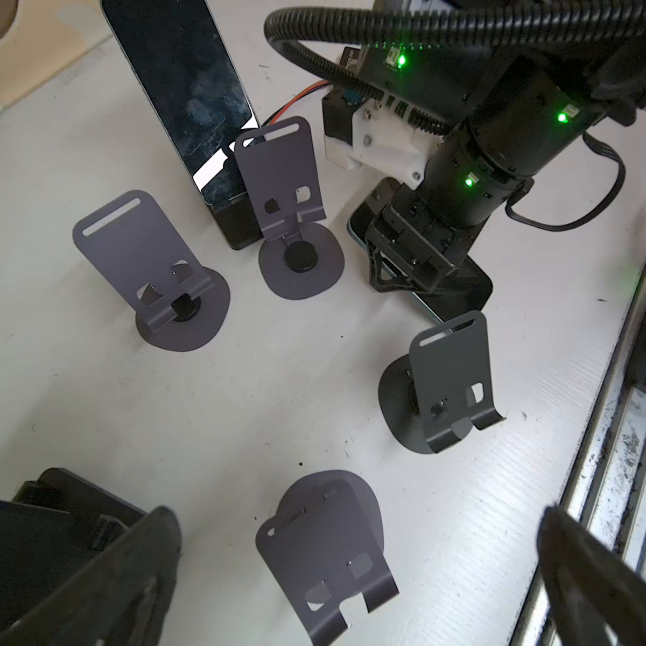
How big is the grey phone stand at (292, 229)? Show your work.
Physical span ≈ 14.4 cm
Opposite edges: (265, 126), (310, 296)
Span in the image = √((310 − 265)² + (296 − 126)²) = 176 px
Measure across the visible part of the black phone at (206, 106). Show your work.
Physical span ≈ 6.9 cm
Opposite edges: (164, 128), (242, 88)
Span in the image = √((242 − 164)² + (128 − 88)²) = 88 px
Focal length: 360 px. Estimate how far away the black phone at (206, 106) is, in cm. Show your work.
Depth = focal length × physical span ÷ span in the image = 360 × 6.9 ÷ 88 = 28.2 cm
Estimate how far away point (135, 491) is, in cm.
28.1
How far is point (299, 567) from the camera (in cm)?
20.3
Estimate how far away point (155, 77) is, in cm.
26.9
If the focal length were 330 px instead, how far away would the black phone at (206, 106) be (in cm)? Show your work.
Depth = focal length × physical span ÷ span in the image = 330 × 6.9 ÷ 88 = 25.9 cm
